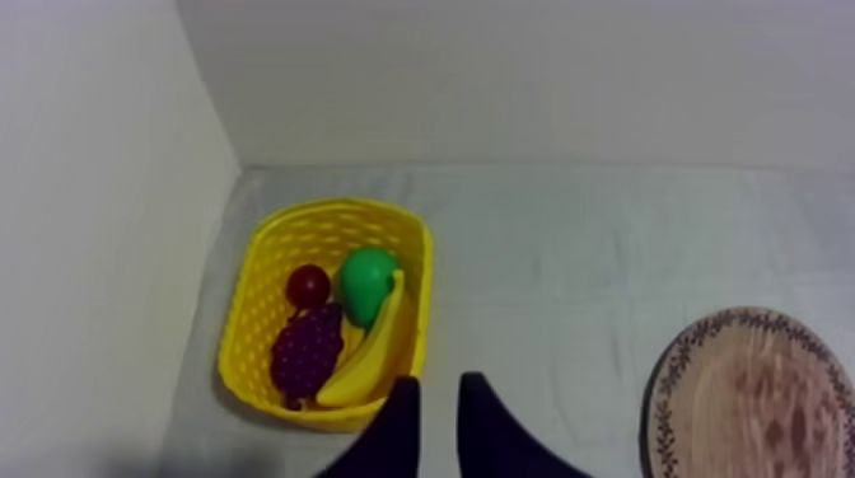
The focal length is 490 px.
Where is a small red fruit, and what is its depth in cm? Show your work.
Location: (308, 282)
Edge pixels: (286, 287), (330, 287)
Apparent span = 330 − 286 = 44 px
Actual span ≈ 4.8 cm
Distance = focal length × actual span ÷ apparent span = 490 × 4.8 ÷ 44 = 53.5 cm
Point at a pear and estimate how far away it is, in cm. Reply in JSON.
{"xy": [365, 282], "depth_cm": 50.5}
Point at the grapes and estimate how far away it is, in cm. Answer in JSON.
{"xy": [305, 357], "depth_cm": 46.9}
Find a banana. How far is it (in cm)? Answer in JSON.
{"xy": [363, 357], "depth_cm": 47.2}
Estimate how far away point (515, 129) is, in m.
0.64
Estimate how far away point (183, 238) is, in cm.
54.8
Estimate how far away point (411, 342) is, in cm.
47.6
